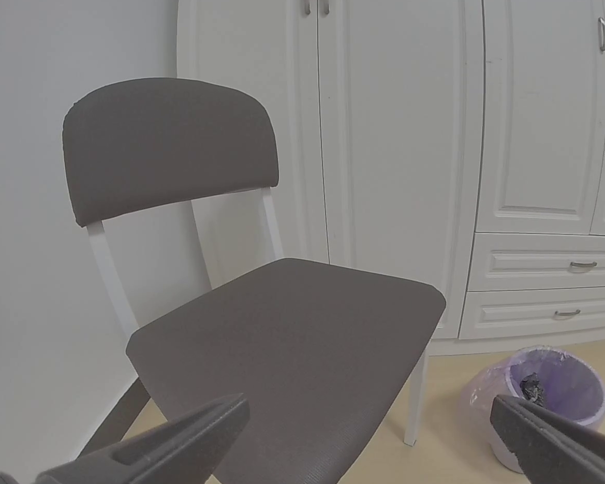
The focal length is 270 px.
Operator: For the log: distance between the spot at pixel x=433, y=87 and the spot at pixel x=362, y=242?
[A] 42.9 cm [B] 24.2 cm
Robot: A
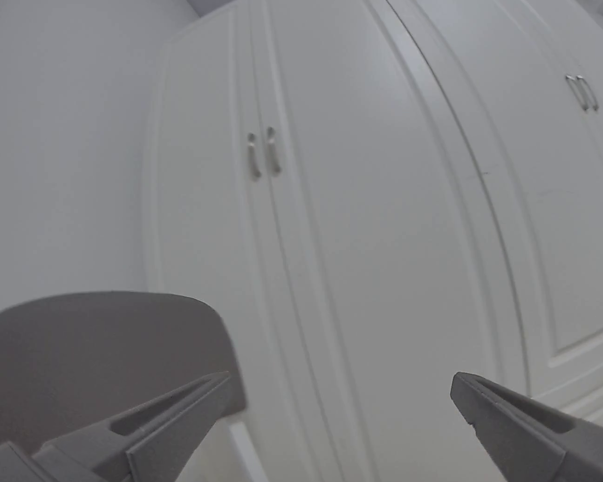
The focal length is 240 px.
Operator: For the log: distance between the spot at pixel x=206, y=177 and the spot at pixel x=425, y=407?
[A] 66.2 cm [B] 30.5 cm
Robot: A
